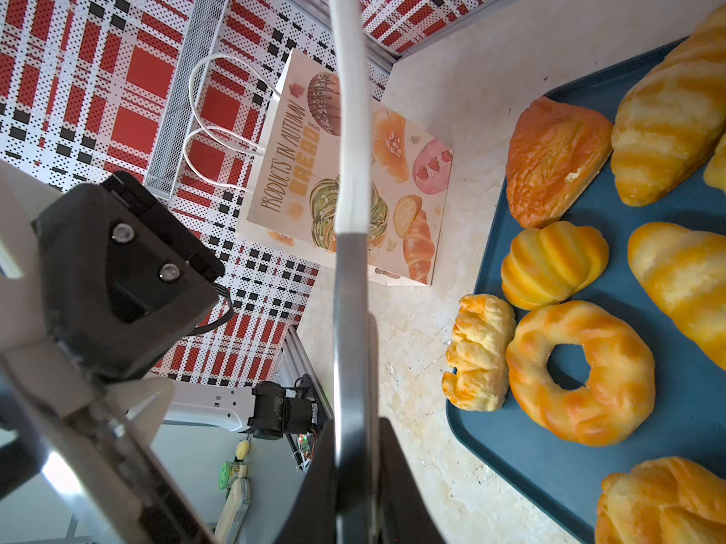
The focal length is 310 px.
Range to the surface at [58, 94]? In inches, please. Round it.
22 inches

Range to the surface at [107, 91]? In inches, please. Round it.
23 inches

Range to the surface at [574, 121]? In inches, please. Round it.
11 inches

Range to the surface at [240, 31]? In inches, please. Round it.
26 inches

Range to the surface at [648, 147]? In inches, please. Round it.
9 inches

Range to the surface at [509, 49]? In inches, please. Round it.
17 inches

